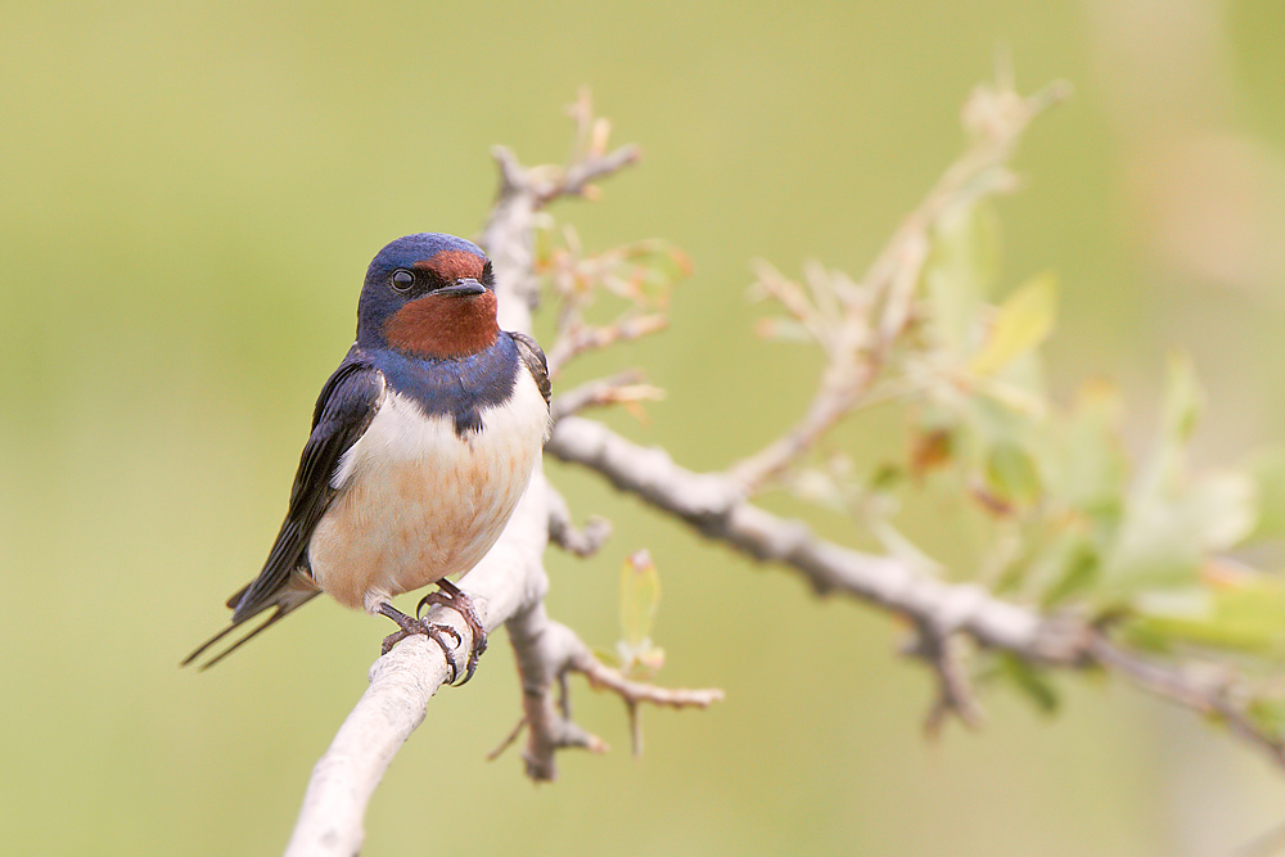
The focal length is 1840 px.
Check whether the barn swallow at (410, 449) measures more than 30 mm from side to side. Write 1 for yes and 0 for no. 1
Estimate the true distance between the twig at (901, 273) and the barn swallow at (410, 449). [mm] ~208 mm
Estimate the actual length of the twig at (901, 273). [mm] ~159 mm
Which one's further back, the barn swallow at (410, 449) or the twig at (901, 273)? the twig
